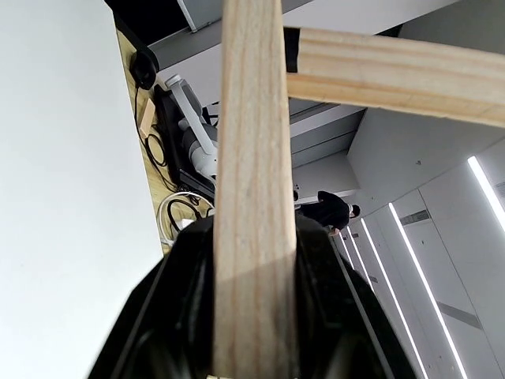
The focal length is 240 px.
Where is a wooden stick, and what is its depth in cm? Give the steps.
Pixel: (255, 241)
Endpoints: (217, 189), (291, 189)
Apparent size = 291 - 217 = 74 px
True size ≈ 2.2 cm
Distance = focal length · true size / apparent size = 240 · 2.2 / 74 = 7.1 cm
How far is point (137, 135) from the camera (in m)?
0.448
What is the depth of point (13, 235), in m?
0.200
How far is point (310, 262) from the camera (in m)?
0.062
